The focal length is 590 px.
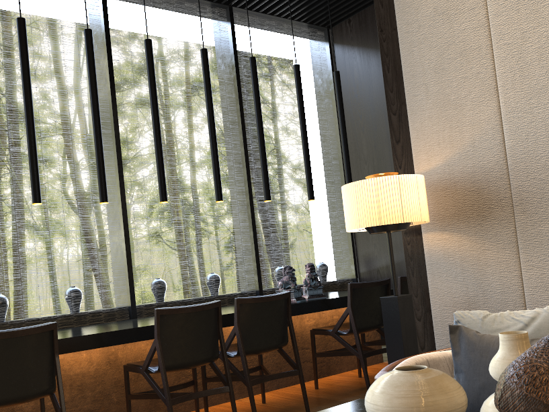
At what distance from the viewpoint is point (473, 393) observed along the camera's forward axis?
197 centimetres

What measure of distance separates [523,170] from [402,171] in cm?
61

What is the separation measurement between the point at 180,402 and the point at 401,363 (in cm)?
166

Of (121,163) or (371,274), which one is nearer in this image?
(121,163)

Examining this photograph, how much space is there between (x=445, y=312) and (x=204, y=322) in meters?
1.48

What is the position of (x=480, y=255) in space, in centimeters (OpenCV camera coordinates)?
(92, 22, 268)

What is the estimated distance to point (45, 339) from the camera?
3.01m

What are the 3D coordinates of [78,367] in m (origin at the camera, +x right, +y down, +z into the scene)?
(-1.30, 1.07, 3.84)

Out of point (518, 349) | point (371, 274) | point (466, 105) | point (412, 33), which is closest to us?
point (518, 349)

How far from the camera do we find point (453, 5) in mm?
2790

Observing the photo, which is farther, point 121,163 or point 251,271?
point 251,271

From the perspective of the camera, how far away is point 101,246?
18.9m

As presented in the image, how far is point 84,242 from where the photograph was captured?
1852 cm

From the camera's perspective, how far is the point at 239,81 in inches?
261

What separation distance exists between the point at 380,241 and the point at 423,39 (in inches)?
171

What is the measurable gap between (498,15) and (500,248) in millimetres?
990

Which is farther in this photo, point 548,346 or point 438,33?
point 438,33

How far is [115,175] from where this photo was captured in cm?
561

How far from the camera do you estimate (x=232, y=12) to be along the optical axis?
6736mm

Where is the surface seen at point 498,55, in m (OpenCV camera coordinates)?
(0.95, -0.64, 2.62)

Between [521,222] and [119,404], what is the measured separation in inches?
112

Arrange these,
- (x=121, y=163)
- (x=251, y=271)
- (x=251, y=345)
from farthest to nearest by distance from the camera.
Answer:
1. (x=251, y=271)
2. (x=121, y=163)
3. (x=251, y=345)

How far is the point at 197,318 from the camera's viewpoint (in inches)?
141
